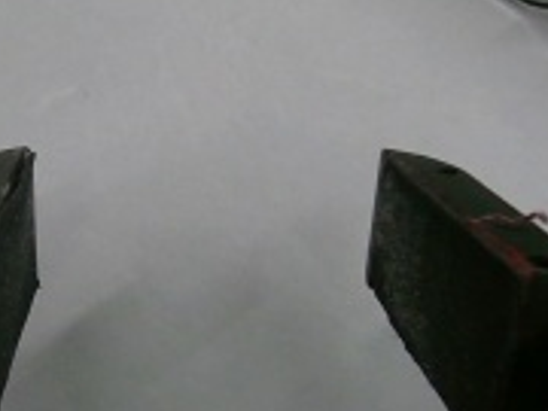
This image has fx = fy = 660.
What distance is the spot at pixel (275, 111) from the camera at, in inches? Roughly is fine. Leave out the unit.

6

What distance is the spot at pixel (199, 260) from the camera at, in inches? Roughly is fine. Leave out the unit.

5

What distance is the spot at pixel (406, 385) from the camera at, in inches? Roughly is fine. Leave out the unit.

5

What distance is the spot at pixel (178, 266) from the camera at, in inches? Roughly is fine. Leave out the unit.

5

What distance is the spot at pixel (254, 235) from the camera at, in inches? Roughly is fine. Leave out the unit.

5

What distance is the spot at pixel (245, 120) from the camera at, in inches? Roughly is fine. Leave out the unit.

6

